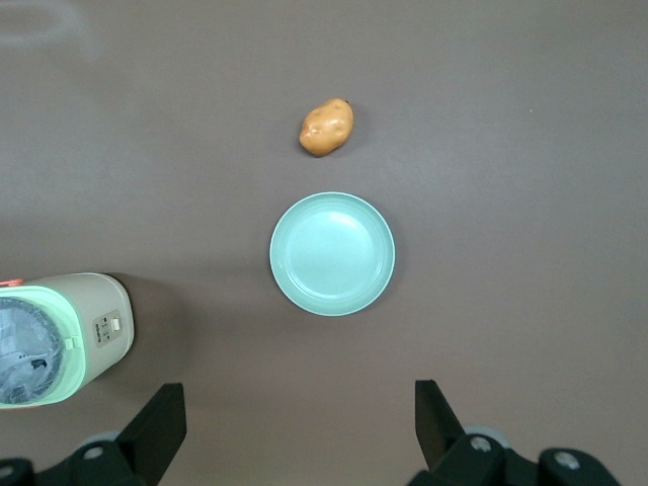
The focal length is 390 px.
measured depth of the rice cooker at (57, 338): 496 millimetres.
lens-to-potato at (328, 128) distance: 576 millimetres.
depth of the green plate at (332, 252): 633 millimetres.
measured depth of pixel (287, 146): 631 millimetres.
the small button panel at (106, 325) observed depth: 571 millimetres.
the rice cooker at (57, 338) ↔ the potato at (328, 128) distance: 462 millimetres.
